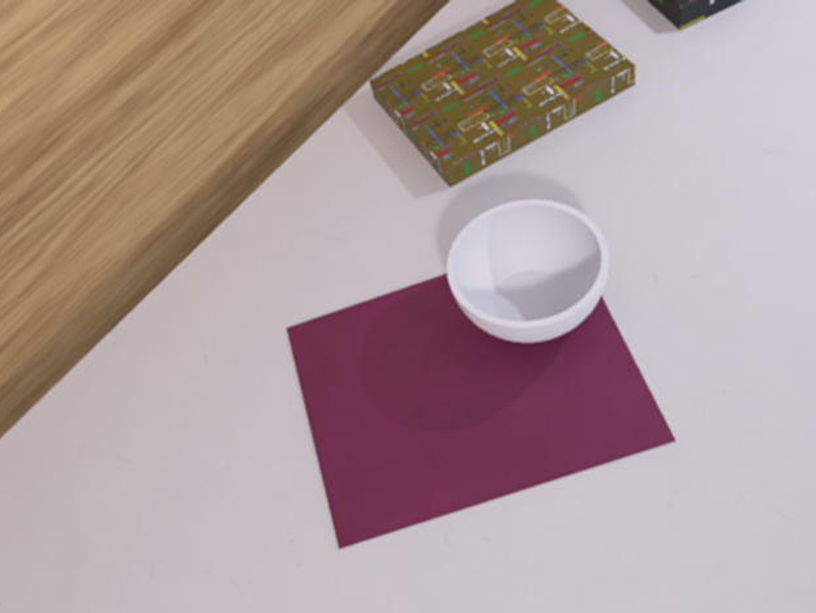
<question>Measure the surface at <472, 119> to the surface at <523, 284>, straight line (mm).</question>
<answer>about 181mm</answer>
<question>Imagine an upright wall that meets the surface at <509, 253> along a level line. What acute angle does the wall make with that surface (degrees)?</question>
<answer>about 36 deg</answer>
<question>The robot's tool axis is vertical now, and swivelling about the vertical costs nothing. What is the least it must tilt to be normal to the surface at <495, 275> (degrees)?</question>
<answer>about 47 deg</answer>
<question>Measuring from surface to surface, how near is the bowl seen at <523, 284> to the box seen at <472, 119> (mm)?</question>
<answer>about 93mm</answer>
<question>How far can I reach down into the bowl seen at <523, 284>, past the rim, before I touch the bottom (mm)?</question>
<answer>about 54mm</answer>
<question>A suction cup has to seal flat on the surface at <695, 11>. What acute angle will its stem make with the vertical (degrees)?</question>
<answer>about 90 deg</answer>
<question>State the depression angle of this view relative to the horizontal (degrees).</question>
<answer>about 54 deg</answer>
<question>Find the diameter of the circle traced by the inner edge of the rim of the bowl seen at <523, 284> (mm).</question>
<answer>about 110mm</answer>
